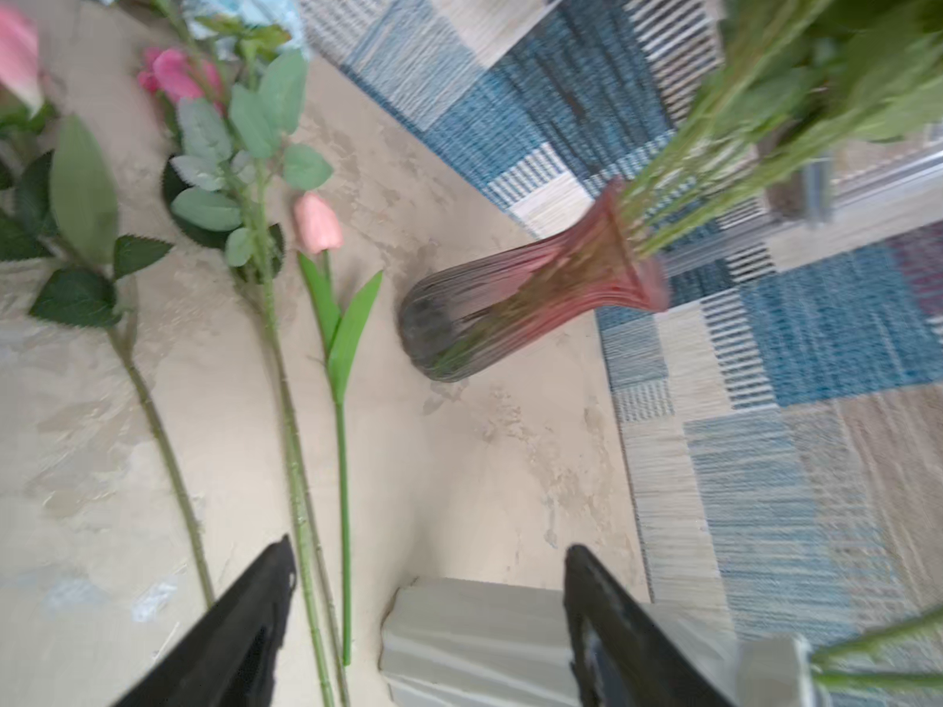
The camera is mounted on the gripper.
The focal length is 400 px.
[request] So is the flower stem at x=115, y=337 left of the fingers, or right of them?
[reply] left
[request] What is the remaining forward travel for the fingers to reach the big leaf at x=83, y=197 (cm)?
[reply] 15.7 cm
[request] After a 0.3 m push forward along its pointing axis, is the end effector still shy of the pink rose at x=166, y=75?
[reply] no
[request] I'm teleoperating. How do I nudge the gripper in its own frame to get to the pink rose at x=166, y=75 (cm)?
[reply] left by 16.8 cm, then up by 11.7 cm, then forward by 23.3 cm
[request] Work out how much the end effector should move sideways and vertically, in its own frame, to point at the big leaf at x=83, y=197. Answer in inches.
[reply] left by 7.2 in, then up by 2.3 in
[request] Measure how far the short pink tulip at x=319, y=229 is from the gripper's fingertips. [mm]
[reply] 272 mm
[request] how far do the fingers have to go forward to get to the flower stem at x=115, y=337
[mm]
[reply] 137 mm
